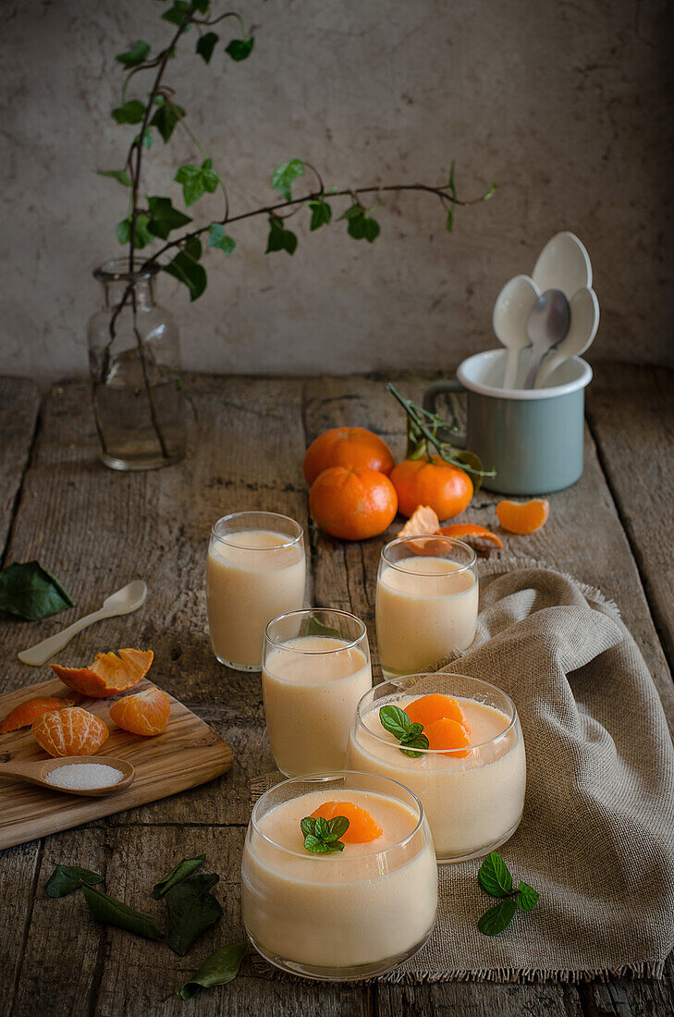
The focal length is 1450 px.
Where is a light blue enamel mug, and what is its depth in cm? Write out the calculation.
Position in the image: (521, 423)
Endpoints: (452, 378), (581, 468)
Span in the image = sqrt((581 - 452)**2 + (468 - 378)**2) = 157 px
True span ~ 10.9 cm
Distance = focal length * true span / span in the image = 1450 * 10.9 / 157 = 100.7 cm
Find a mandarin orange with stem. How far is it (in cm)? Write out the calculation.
Position in the image: (347, 451)
Endpoints: (304, 457), (389, 448)
Span in the image = sqrt((389 - 304)**2 + (457 - 448)**2) = 85 px
True span ~ 5.9 cm
Distance = focal length * true span / span in the image = 1450 * 5.9 / 85 = 100.6 cm
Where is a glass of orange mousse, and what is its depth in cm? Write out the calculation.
Position in the image: (338, 876)
Endpoints: (330, 980), (347, 771)
Span in the image = sqrt((347 - 330)**2 + (980 - 771)**2) = 210 px
True span ~ 9.0 cm
Distance = focal length * true span / span in the image = 1450 * 9.0 / 210 = 62.1 cm
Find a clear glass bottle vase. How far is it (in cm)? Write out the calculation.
Position in the image: (134, 373)
Endpoints: (124, 258), (144, 468)
Span in the image = sqrt((144 - 124)**2 + (468 - 258)**2) = 211 px
True span ~ 15.3 cm
Distance = focal length * true span / span in the image = 1450 * 15.3 / 211 = 105.1 cm
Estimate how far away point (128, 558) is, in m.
0.941
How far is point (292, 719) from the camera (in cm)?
71.9
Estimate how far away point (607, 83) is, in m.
1.178
